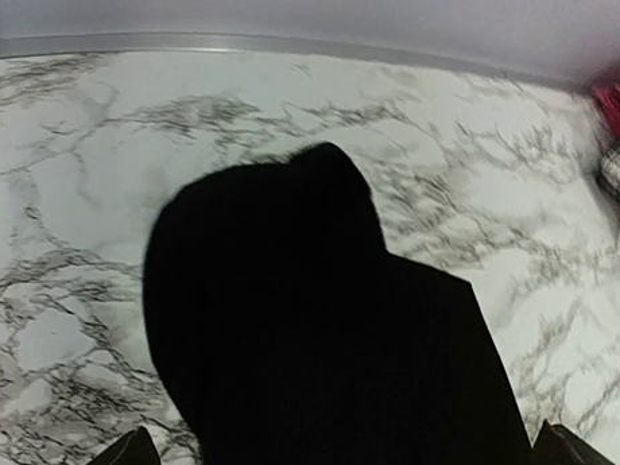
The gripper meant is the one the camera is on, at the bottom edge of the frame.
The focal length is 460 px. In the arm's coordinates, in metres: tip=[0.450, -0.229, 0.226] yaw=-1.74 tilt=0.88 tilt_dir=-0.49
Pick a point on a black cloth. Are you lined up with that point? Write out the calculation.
Black cloth: at (330, 369)
Spot straight below the gripper: (236, 420)
Error right in the picture: about 0.065 m
Error up in the picture: about 0.037 m
Picture right, in the arm's axes = (cos(yaw), sin(yaw)) = (cos(-1.74), sin(-1.74)) = (-0.168, -0.986)
Picture up, in the arm's axes = (-sin(yaw), cos(yaw)) = (0.986, -0.168)
Move = error right * picture right + error up * picture up = 0.065 * (-0.168, -0.986) + 0.037 * (0.986, -0.168) = (0.026, -0.070) m
Target = tip + move = (0.450, -0.229) + (0.026, -0.070) = (0.476, -0.299) m
Length of the move = sqrt(0.026^2 + (-0.070)^2) = 0.075 m
Lined up (within 0.02 m)? 0.075 >= 0.02, so no
